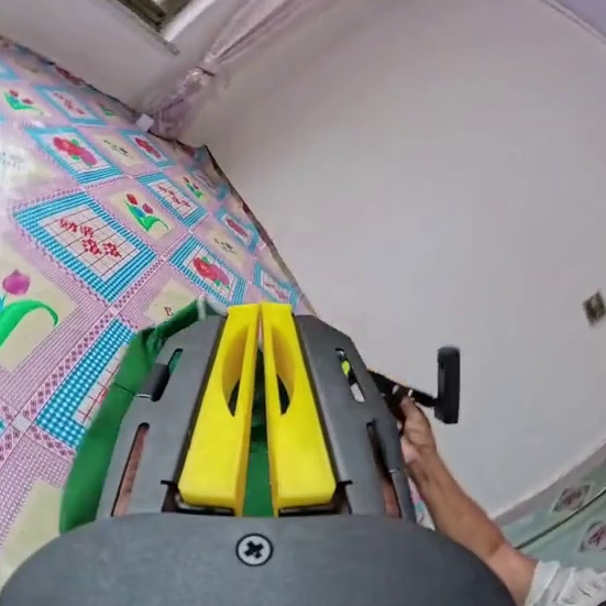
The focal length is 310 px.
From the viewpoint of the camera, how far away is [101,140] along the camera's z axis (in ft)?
2.79

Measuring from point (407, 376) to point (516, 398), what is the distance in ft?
1.55

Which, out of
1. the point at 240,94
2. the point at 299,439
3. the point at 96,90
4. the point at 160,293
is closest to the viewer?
the point at 299,439

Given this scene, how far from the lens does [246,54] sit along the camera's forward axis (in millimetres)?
1292

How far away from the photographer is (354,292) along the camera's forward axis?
52.63 inches

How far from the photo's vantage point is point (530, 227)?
3.536ft

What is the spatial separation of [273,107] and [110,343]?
165.6 cm

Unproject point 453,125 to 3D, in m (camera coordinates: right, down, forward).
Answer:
(0.713, -0.809, 1.215)

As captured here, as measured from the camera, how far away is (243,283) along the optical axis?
105.9cm

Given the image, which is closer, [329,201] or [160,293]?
[160,293]

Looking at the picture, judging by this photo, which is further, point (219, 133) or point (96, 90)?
point (219, 133)

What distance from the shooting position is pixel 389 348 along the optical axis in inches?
49.74

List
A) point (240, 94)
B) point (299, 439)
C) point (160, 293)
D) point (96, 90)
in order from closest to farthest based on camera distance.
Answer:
1. point (299, 439)
2. point (160, 293)
3. point (96, 90)
4. point (240, 94)

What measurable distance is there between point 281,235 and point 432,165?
2.574ft

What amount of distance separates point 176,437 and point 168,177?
51.33 inches

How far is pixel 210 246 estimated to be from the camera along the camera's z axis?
103.8cm

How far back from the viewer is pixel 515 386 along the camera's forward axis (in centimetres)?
105.9

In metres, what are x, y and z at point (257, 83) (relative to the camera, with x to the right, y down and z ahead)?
(-0.224, -1.258, 1.503)

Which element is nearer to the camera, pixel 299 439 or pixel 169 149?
pixel 299 439

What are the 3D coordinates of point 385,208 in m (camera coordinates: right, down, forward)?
(0.367, -0.414, 1.313)

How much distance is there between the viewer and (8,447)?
8.18 inches

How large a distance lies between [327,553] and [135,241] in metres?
0.78

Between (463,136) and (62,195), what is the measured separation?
4.985ft
